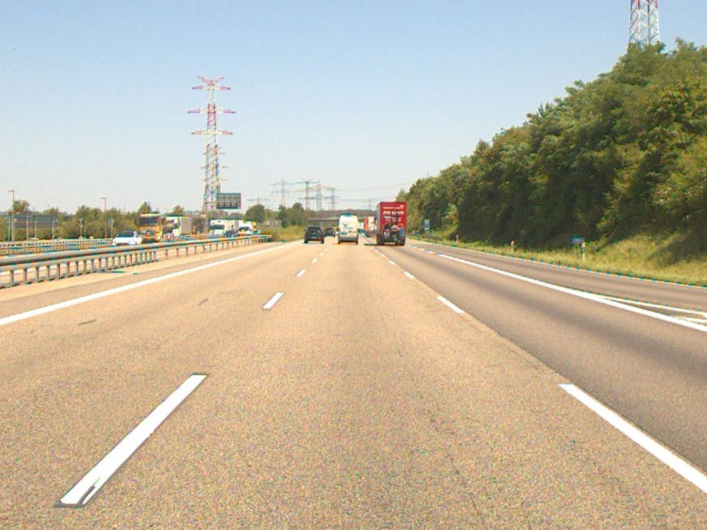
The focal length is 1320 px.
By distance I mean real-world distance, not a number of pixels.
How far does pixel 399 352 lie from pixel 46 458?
8.33 metres

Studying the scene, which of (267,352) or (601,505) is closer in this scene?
(601,505)

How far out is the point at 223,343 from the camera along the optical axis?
17709 mm

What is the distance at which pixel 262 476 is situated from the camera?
27.3 feet

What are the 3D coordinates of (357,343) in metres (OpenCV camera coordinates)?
(0.06, 1.02, 18.21)

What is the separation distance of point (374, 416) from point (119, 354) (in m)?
5.81

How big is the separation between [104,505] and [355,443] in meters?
2.65

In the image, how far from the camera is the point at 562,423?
10.9m

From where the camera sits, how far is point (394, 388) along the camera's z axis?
13.0 m

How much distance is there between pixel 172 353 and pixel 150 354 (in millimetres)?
329

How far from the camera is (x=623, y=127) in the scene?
77.2 meters

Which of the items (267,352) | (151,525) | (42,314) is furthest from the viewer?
(42,314)

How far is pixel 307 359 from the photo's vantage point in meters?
15.7

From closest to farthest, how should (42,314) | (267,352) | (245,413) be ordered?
1. (245,413)
2. (267,352)
3. (42,314)

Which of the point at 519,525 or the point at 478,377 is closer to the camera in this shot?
the point at 519,525

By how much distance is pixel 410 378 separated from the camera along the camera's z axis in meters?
13.9

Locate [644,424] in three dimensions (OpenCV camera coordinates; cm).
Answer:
(240, 126, 1091)

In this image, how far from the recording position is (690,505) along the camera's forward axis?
24.9 ft

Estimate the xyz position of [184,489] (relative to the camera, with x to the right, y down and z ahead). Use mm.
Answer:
(-1009, 1279, 7977)

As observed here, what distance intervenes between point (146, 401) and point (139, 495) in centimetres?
407

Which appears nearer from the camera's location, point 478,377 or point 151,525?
point 151,525

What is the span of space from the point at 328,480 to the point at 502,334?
12.5 m

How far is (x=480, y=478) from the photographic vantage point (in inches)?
327
